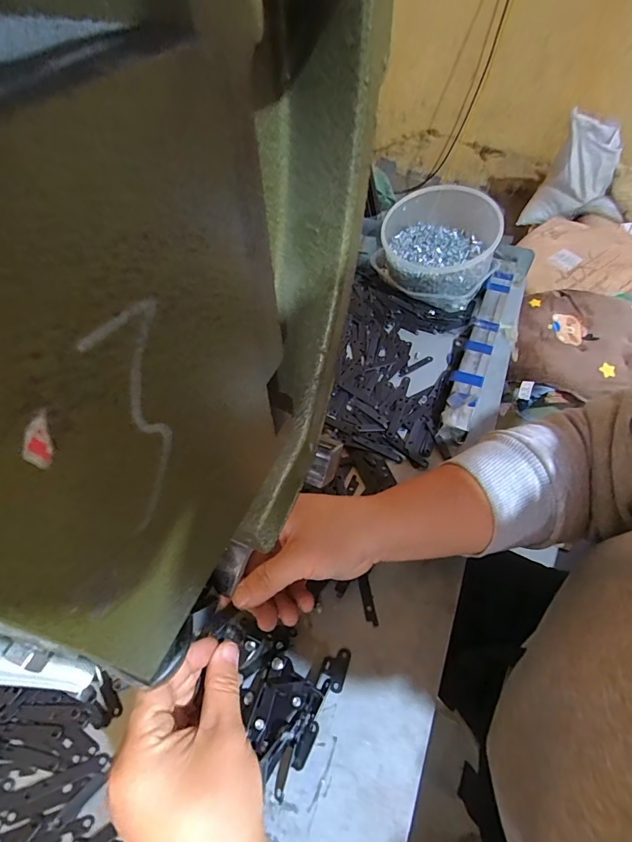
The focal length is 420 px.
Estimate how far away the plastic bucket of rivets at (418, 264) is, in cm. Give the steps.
Edges: (472, 188), (429, 305)
Actual size: about 17.5 cm
Size in pixels = sqrt((472 - 429)^2 + (305 - 188)^2) = 125 px
Distance = focal length * actual size / size in pixels = 420 * 17.5 / 125 = 58.8 cm
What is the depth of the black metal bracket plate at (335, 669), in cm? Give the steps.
Edges: (344, 648), (332, 692)
Actual size: about 3.4 cm
Size in pixels = sqrt((344 - 332)^2 + (692 - 648)^2) = 46 px
Distance = focal length * actual size / size in pixels = 420 * 3.4 / 46 = 31.0 cm
